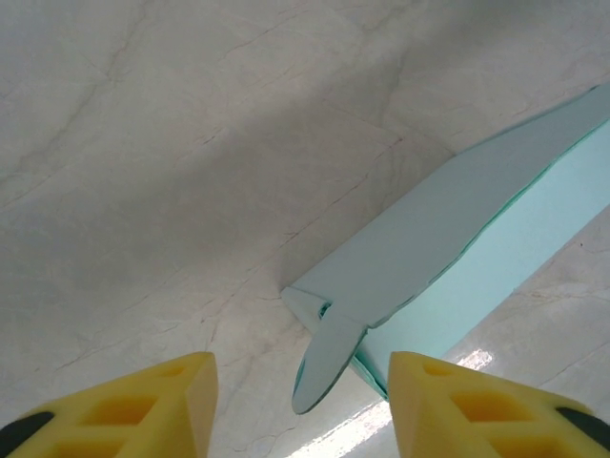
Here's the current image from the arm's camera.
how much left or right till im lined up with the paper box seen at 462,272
Right by 0.06 metres.
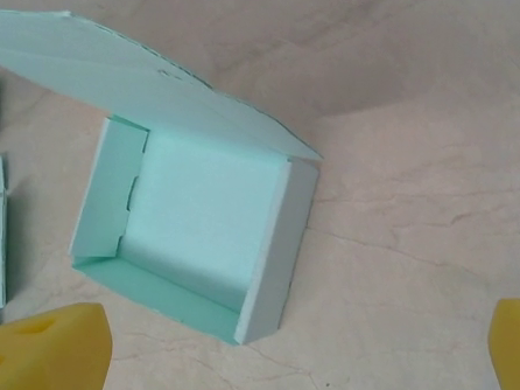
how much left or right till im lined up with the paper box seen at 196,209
Left by 0.07 metres.
